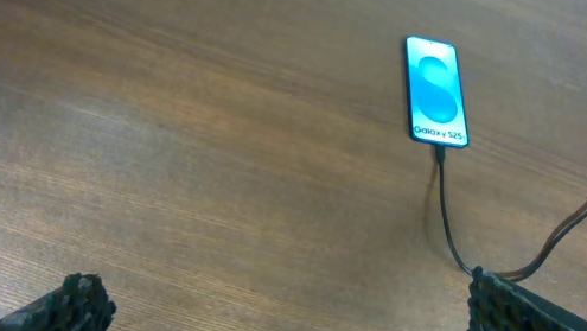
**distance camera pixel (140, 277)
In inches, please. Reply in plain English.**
The estimated depth of pixel (140, 277) from the camera is 13.3 inches.

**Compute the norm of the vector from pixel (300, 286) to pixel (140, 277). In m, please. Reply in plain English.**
In the real scene, pixel (300, 286) and pixel (140, 277) are separated by 0.145 meters, point to point.

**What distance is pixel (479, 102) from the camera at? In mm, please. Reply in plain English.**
Looking through the camera, pixel (479, 102) is about 510 millimeters away.

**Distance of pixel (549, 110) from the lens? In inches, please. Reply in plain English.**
The camera is separated from pixel (549, 110) by 21.1 inches.

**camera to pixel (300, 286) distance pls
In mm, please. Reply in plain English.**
Along the camera's viewing axis, pixel (300, 286) is 367 millimeters out.

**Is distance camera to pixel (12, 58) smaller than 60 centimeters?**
Yes

